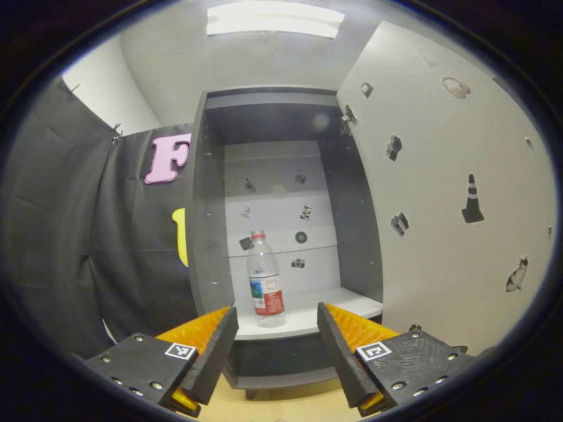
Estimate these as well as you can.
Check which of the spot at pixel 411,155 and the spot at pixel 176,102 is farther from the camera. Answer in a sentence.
The farther one is the spot at pixel 176,102.
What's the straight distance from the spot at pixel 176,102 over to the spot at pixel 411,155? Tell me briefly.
Just about 258 cm.
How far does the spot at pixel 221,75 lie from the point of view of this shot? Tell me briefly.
Maybe 146 cm.
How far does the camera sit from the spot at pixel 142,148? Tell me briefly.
Roughly 84 cm from the viewpoint.
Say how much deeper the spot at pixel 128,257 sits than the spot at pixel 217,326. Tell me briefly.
Estimated 52 cm.
